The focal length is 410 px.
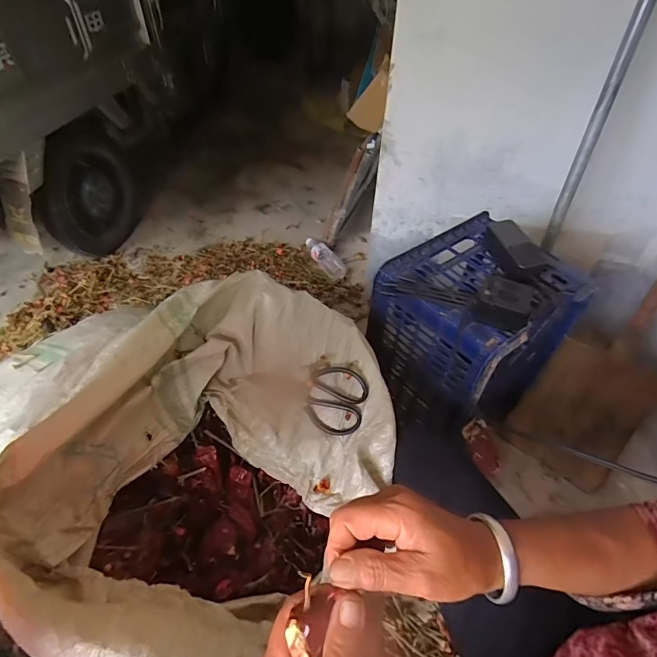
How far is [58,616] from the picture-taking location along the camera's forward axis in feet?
1.214

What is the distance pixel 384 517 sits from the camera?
27.5cm

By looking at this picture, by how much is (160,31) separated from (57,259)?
0.919 metres

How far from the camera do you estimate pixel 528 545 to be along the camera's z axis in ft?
0.965

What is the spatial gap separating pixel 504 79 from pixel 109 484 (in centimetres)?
108.5

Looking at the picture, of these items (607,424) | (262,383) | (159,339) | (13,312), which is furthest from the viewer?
(13,312)

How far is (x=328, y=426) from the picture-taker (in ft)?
2.182

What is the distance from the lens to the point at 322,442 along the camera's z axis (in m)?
0.651

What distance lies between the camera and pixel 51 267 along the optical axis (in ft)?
4.820

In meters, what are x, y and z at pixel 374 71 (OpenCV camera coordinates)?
(0.143, -0.819, 1.336)

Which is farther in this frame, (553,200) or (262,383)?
(553,200)

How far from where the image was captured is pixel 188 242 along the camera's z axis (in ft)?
5.294

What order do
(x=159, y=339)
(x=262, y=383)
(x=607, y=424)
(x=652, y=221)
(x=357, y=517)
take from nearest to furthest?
(x=357, y=517), (x=159, y=339), (x=262, y=383), (x=607, y=424), (x=652, y=221)

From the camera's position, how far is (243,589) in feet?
1.788

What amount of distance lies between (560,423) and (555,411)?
0.098 ft

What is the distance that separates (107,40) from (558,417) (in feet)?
6.080

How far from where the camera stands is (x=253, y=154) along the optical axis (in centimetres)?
195.2

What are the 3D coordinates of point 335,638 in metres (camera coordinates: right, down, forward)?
(0.004, 0.192, 0.248)

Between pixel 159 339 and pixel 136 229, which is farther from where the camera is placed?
pixel 136 229

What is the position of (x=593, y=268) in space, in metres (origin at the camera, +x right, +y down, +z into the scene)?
(0.753, -0.169, 1.204)

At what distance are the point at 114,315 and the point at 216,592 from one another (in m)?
0.703

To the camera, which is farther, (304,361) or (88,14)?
(88,14)

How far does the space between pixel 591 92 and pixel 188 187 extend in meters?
1.798
